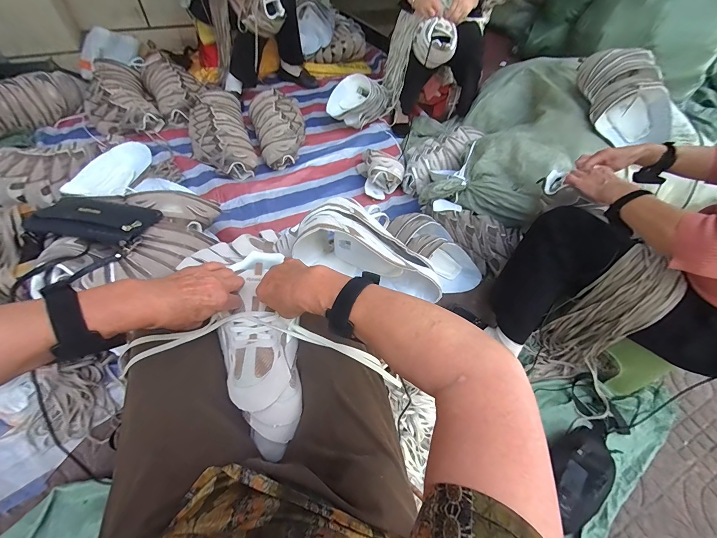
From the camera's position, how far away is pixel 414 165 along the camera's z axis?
1.197 m

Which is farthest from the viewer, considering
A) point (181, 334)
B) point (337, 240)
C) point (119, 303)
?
point (337, 240)

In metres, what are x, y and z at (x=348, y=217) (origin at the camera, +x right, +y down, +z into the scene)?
(-0.016, -0.084, 0.498)

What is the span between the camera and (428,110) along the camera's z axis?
1.411m

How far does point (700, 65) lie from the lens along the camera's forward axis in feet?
4.703

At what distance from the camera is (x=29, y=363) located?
0.263 m

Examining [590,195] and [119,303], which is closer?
[119,303]

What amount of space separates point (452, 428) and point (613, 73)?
1.305 meters

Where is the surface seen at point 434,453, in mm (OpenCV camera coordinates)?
(54, 131, 218)

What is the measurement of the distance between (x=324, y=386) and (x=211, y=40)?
1714 millimetres

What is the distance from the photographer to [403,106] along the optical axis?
1.441 metres

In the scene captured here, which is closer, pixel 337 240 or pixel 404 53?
pixel 337 240

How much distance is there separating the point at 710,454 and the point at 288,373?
118.0 cm

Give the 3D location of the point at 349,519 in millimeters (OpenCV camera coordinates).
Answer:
(-10, 279, 342)

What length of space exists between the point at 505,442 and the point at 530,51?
239.1 cm

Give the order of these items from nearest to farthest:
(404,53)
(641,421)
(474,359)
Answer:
1. (474,359)
2. (641,421)
3. (404,53)

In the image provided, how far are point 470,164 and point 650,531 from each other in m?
1.139

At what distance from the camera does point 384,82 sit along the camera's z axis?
1508 mm

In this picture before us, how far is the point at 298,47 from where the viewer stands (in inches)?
60.20

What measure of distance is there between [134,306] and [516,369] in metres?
0.361

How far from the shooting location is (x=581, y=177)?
0.758m

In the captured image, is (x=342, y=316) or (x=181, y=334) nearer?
(x=342, y=316)

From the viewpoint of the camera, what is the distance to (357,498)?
36.5cm
